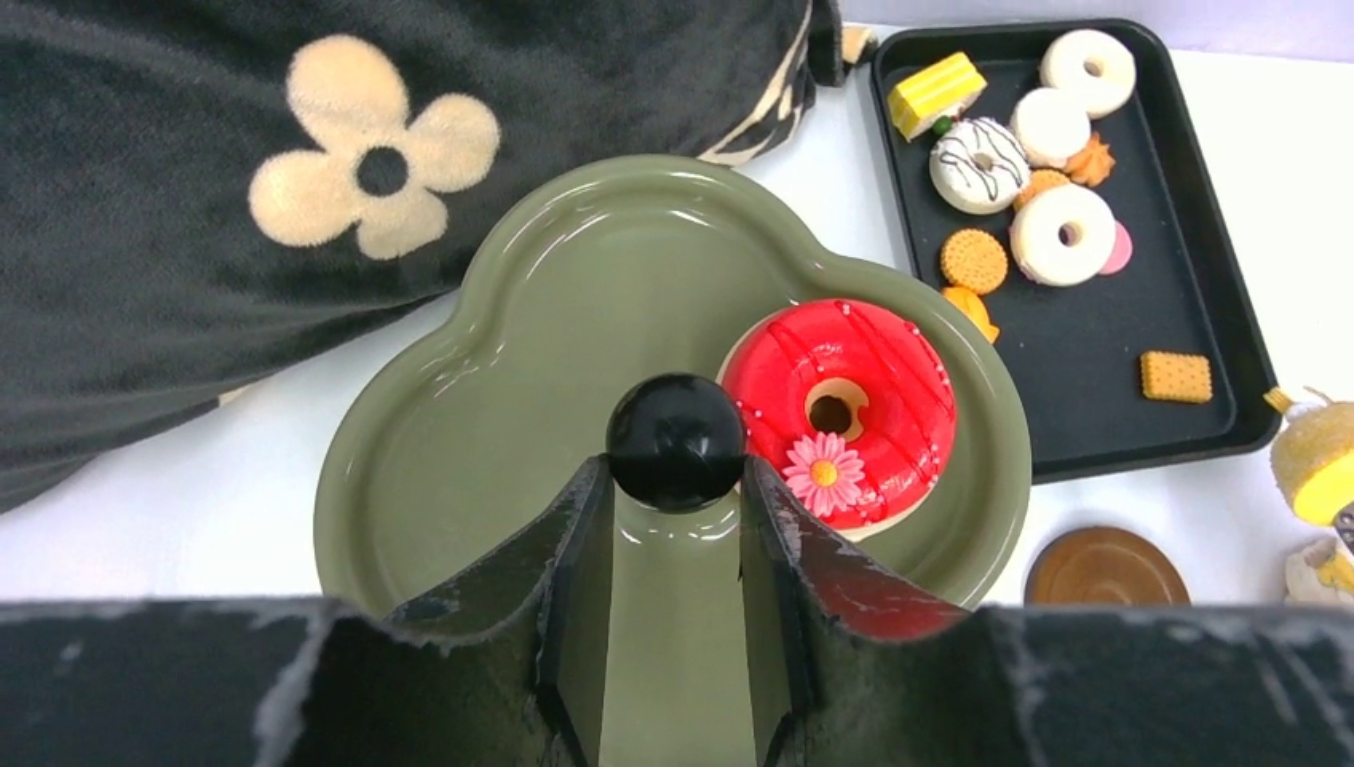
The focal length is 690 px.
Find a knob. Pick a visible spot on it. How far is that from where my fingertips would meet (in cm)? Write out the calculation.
Where the fingertips would meet: pixel (679, 472), depth ≈ 14.9 cm
Knob: pixel (674, 430), depth ≈ 13.3 cm
Forward = object depth − fingertip depth = 13.3 − 14.9 = -1.6 cm
Right of the fingertips ≈ -0.1 cm
Down from the fingertips ≈ -1.0 cm
Straight-line distance = √(forward² + right² + down²) = √((-1.6)² + (-0.1)² + (-1.0)²) = 1.9 cm
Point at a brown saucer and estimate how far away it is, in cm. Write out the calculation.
Position in the image: (1097, 568)
Edges: (1034, 565), (1174, 567)
Size in pixels = √((1174 − 1034)² + (567 − 565)²) = 140 px
True size ≈ 9.6 cm
Depth = focal length × true size / size in pixels = 690 × 9.6 / 140 = 47.3 cm
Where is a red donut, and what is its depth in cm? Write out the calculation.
Position in the image: (834, 379)
Edges: (765, 320), (931, 486)
Size in pixels = √((931 − 765)² + (486 − 320)²) = 235 px
True size ≈ 6.2 cm
Depth = focal length × true size / size in pixels = 690 × 6.2 / 235 = 18.2 cm
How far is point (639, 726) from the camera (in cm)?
18.9
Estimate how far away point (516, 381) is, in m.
0.21
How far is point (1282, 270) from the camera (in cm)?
52.1
